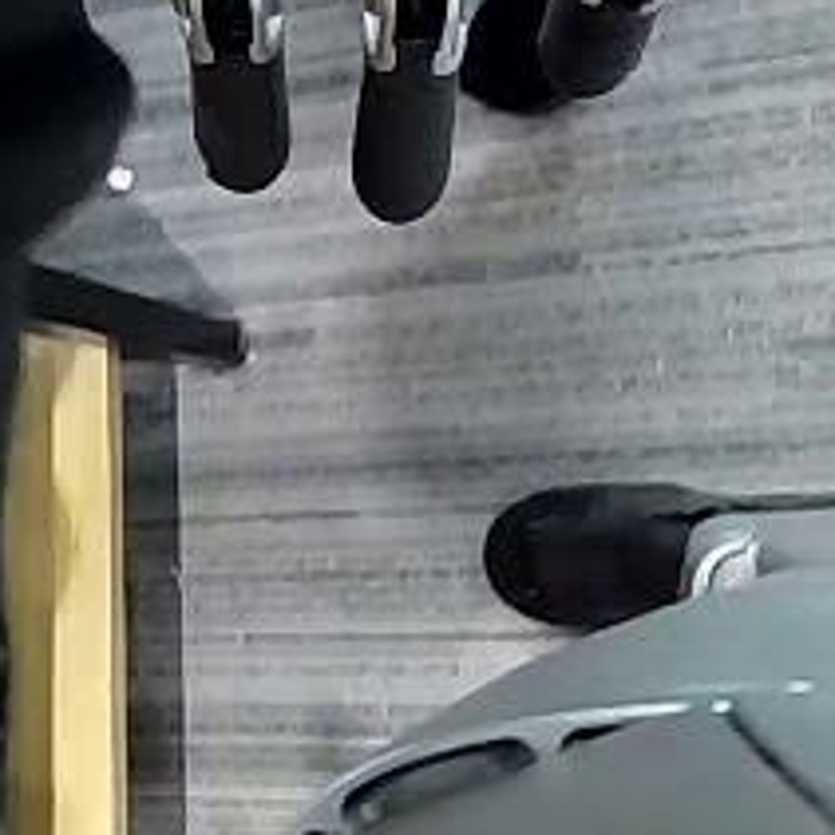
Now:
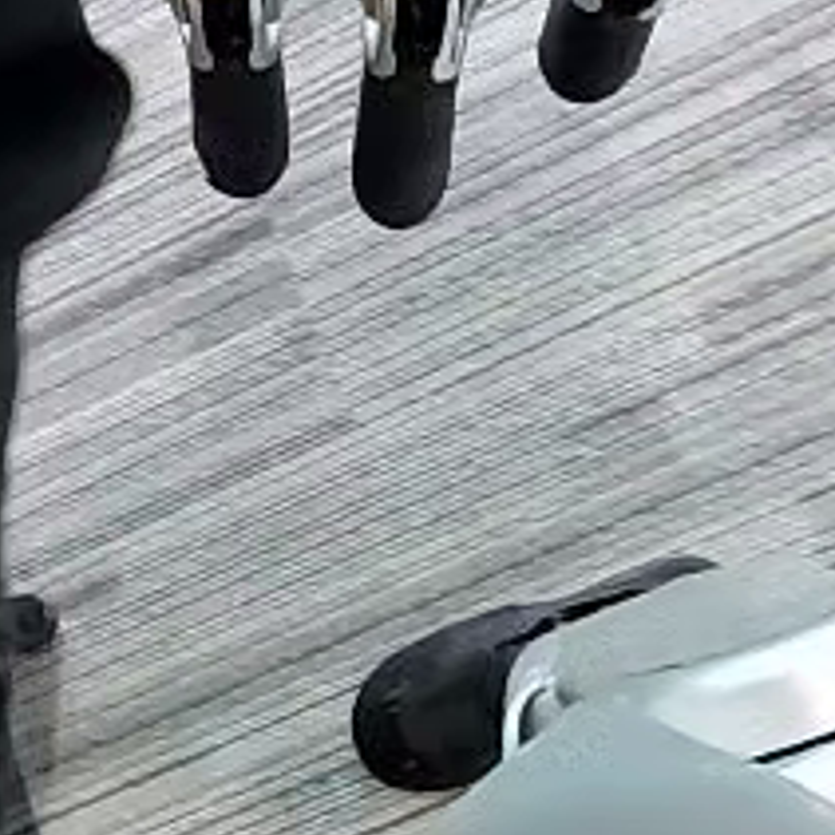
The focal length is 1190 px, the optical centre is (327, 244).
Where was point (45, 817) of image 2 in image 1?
[186, 518]
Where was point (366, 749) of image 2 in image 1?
[493, 563]
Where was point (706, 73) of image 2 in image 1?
out of view
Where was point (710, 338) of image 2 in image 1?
out of view
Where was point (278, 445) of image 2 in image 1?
[497, 264]
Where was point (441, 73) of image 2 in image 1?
on the gripper
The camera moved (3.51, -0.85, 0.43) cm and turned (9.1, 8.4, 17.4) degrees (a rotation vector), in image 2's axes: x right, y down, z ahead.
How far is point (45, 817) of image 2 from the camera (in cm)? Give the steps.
Match in image 1: (186, 518)
Lens distortion: small
Corrected for the turn = (186, 518) rotated by (-9.1, -8.4, -17.4) degrees = (121, 794)
Disparity in x = 121 - 45 = 76 px
Pixels from centre = 121 - 327 = -206 px
Depth = (focal length · move right - pixels from centre · move ahead) / disparity = (1190 · 3.51 - (-206) · 0.43) / 76 = (4176.9 - (-88.58)) / 76 = 4265.48 / 76 = 56.1 cm
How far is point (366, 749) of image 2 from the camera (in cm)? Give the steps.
Match in image 1: (493, 563)
Lens distortion: small
Corrected for the turn = (493, 563) rotated by (-9.1, -8.4, -17.4) degrees = (444, 725)
Disparity in x = 444 - 366 = 78 px
Pixels from centre = 444 - 327 = 117 px
Depth = (focal length · move right - pixels from centre · move ahead) / disparity = (1190 · 3.51 - 117 · 0.43) / 78 = (4176.9 - 50.31) / 78 = 4126.59 / 78 = 52.9 cm
